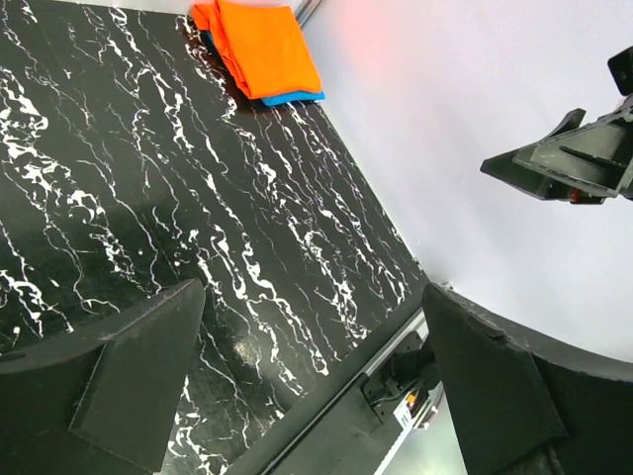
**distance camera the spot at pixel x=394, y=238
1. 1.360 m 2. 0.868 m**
2

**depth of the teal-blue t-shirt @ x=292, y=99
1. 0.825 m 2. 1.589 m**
1

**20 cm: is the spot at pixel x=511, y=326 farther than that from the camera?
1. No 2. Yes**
1

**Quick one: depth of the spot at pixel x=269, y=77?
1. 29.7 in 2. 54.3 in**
1

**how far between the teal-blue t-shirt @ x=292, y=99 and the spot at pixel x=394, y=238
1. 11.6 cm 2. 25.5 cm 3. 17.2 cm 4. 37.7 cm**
4

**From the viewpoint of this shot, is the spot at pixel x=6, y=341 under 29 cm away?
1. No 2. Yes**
1

